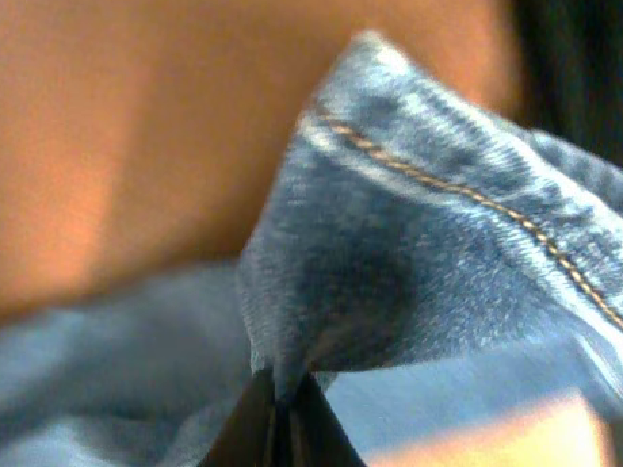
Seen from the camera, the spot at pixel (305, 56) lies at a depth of 23 centimeters.
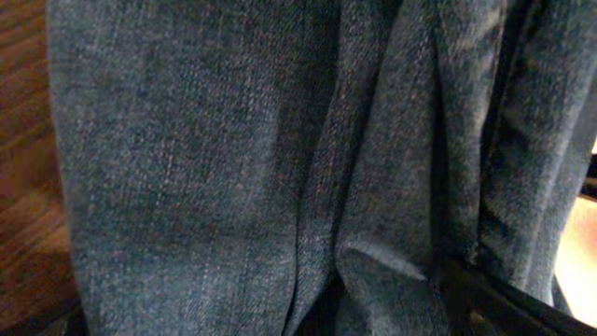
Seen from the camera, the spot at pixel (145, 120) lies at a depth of 8 centimeters.
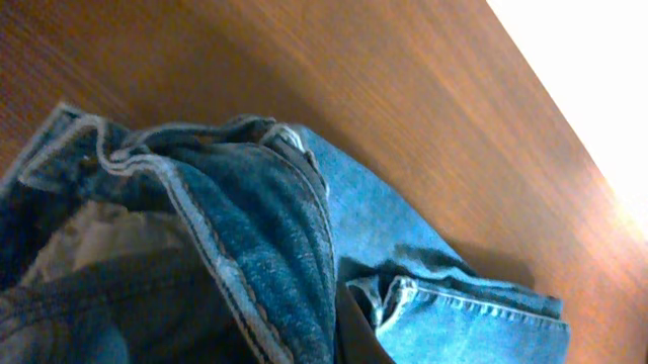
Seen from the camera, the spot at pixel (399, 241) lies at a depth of 34 centimeters.
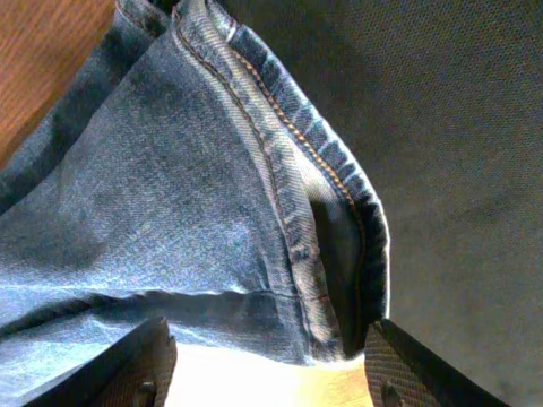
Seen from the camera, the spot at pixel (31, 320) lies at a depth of 22 centimeters.
